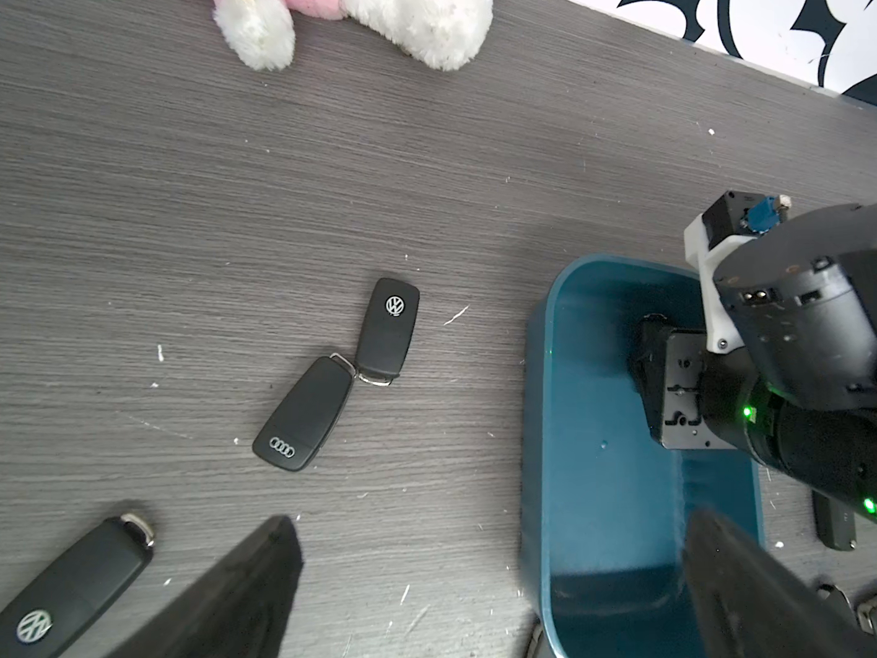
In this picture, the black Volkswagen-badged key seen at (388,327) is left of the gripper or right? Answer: left
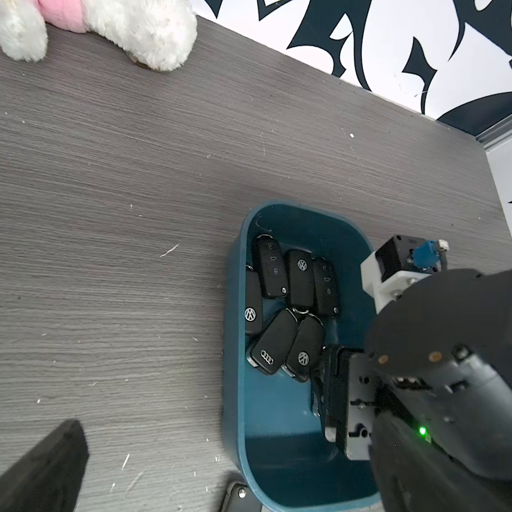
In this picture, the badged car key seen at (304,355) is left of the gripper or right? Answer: right
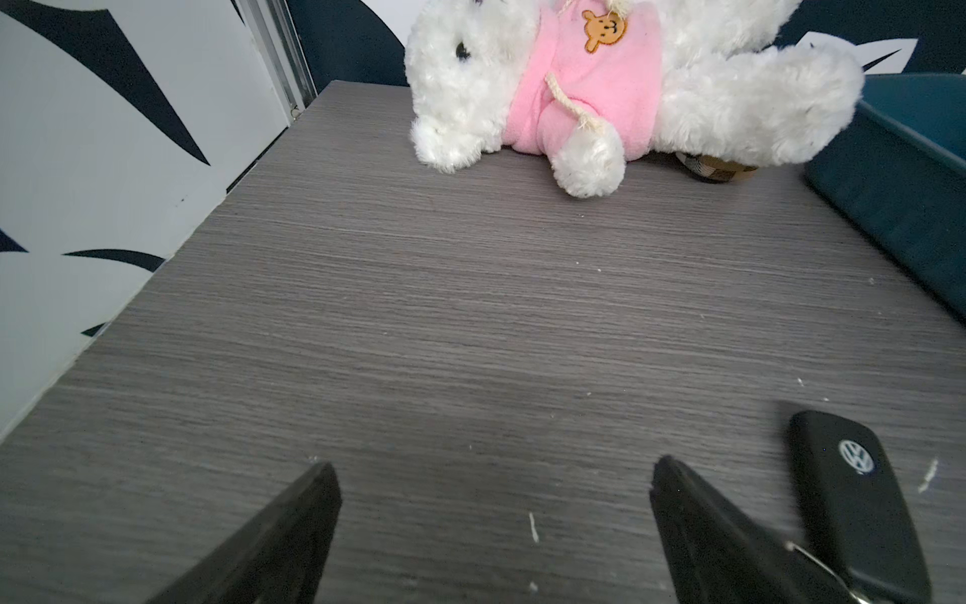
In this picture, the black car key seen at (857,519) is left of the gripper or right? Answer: right
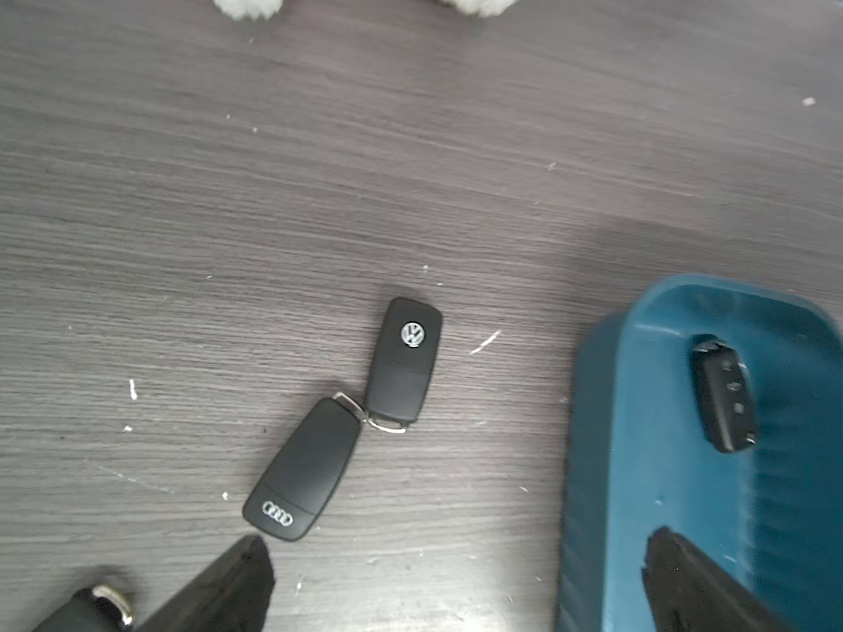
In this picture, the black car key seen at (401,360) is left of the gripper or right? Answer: left
